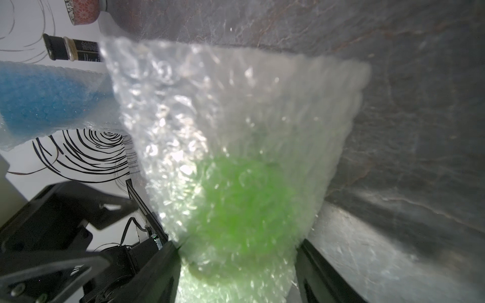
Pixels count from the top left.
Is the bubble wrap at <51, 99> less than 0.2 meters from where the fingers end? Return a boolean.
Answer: False
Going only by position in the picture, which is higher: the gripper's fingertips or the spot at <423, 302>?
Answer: The gripper's fingertips
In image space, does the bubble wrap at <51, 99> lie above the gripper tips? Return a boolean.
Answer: True
